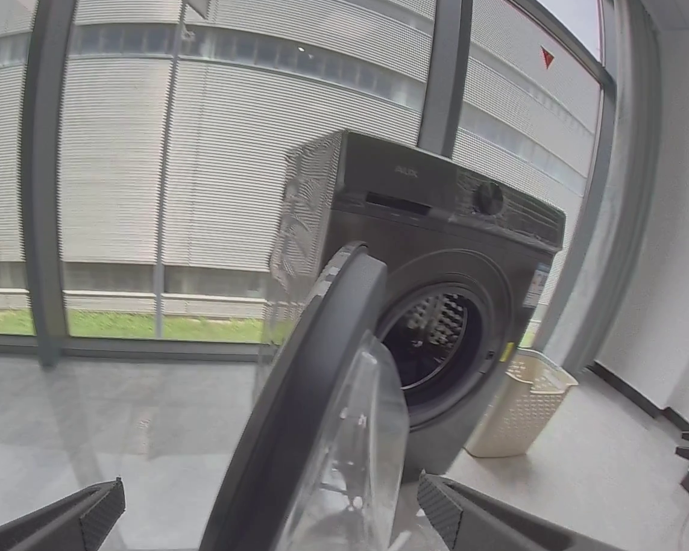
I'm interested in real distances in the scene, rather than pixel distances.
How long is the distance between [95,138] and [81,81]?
0.222 meters

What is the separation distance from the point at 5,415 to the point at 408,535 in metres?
1.269

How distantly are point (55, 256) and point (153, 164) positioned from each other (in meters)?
0.510

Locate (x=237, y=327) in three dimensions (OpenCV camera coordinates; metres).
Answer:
(-0.452, 0.220, 1.270)

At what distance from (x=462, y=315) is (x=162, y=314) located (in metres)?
1.081

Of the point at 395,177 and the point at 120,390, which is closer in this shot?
the point at 395,177

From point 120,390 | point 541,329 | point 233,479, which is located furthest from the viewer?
point 541,329

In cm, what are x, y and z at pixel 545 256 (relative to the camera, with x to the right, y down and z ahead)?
(46.6, -5.4, 69.6)

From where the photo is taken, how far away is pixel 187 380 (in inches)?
40.07

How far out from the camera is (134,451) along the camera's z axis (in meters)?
0.640

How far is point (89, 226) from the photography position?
0.907 metres

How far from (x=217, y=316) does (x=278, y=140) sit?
74.0 cm

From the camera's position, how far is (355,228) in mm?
500

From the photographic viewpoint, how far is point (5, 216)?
72.7 centimetres

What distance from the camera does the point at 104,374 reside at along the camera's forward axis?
887mm

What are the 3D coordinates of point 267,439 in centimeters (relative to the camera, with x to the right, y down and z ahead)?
(-3.7, 8.5, 14.4)

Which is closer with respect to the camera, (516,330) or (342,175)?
(342,175)

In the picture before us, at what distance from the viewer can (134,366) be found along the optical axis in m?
0.996

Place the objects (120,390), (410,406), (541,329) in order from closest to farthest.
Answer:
1. (410,406)
2. (120,390)
3. (541,329)

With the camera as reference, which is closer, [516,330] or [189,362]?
[516,330]

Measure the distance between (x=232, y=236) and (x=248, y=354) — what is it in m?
0.500

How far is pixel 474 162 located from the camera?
1.436 metres

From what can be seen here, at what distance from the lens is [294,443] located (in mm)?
153
